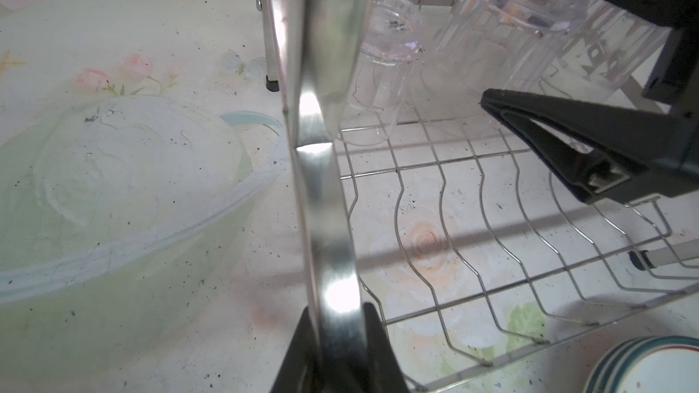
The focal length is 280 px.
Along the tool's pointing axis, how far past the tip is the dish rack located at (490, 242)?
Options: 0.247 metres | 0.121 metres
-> 0.121 metres
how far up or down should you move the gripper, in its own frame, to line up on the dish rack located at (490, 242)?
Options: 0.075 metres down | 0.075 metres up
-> 0.075 metres down
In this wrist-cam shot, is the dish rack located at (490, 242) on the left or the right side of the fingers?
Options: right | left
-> right
